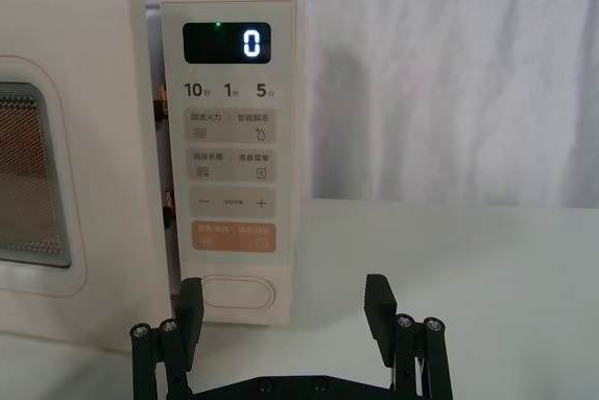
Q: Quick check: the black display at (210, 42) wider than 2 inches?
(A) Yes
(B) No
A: (B)
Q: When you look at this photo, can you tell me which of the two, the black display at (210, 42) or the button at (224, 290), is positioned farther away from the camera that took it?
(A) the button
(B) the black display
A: (A)
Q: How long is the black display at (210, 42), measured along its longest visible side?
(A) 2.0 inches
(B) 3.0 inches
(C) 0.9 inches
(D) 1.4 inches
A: (A)
